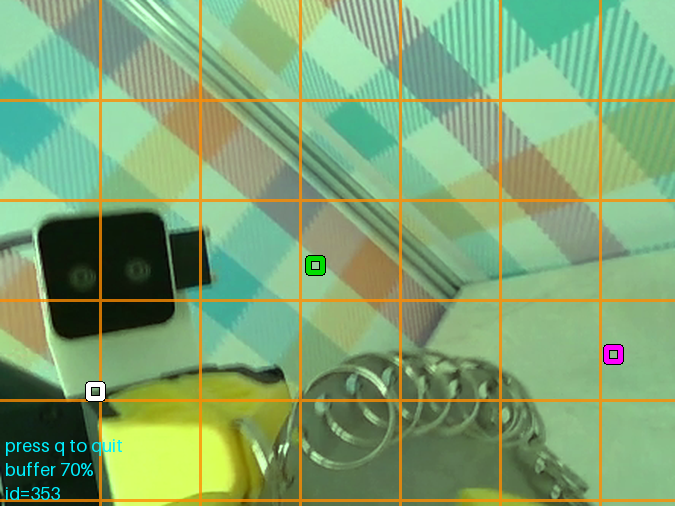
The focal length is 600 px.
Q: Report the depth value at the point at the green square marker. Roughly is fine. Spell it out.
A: Ninety-three centimetres
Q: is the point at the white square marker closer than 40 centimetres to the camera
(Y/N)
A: Y
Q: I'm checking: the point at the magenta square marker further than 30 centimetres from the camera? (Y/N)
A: Y
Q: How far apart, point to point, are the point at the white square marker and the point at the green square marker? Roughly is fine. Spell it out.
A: Seventy-three centimetres
